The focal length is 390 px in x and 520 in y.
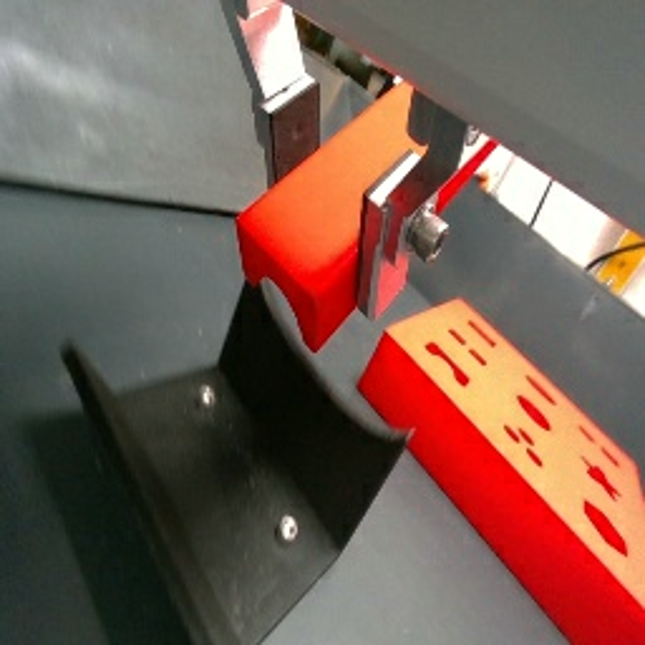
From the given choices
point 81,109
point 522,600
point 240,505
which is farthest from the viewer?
point 81,109

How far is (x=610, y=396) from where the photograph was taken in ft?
1.593

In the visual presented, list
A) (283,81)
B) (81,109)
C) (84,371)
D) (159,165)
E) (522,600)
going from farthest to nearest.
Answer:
1. (159,165)
2. (81,109)
3. (522,600)
4. (84,371)
5. (283,81)

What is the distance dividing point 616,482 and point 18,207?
52.0 cm

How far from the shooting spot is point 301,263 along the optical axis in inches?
4.58

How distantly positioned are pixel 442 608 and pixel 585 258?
498 mm

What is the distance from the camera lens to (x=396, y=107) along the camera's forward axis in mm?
151

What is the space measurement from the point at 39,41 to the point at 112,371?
0.741 feet

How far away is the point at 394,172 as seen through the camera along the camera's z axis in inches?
4.21

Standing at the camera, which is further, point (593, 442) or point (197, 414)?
point (593, 442)

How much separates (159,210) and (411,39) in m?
0.352

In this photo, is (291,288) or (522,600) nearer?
(291,288)

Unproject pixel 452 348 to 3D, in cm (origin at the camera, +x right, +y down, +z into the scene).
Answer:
(13.0, 1.9, 37.1)

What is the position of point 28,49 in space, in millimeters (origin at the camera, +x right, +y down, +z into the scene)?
(-219, -157, 298)

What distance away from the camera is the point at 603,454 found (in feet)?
1.281

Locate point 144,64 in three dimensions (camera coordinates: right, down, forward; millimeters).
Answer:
(-164, -187, 375)

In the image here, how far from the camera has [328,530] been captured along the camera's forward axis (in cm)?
21.6

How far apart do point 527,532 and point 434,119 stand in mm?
259

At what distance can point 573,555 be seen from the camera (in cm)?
26.0

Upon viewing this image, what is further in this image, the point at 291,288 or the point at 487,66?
the point at 291,288

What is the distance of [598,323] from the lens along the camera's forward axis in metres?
0.497

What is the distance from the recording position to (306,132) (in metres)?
0.143

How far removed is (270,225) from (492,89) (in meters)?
0.074
